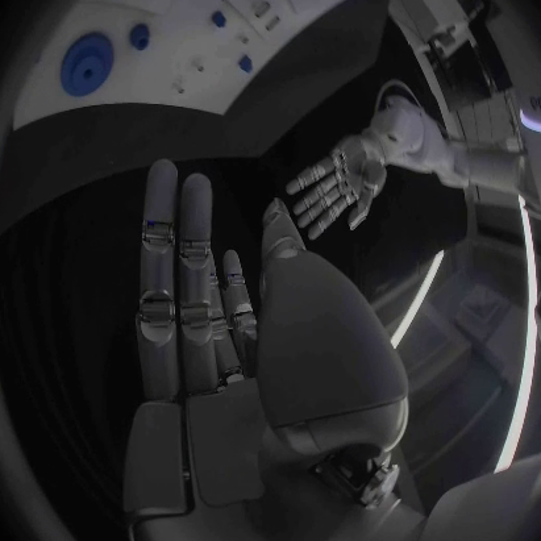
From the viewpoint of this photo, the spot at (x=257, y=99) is 381 millimeters away.
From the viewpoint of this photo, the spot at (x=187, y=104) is 250 millimeters away.
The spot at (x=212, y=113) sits 325 millimeters from the camera.
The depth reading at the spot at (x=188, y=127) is 309 millimeters.
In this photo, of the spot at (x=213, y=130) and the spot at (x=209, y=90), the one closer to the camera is the spot at (x=209, y=90).
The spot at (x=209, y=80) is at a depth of 236 millimeters.
